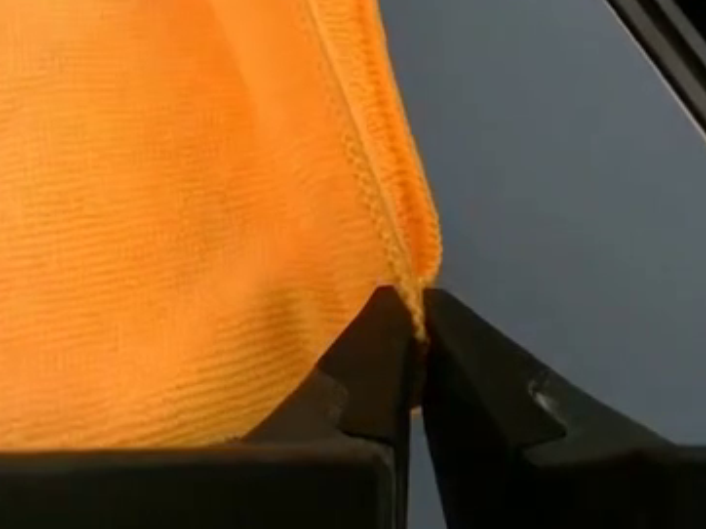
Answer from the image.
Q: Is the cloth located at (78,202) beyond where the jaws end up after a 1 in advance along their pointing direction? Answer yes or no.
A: yes
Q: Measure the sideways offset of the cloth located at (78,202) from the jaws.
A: left 2.8 in
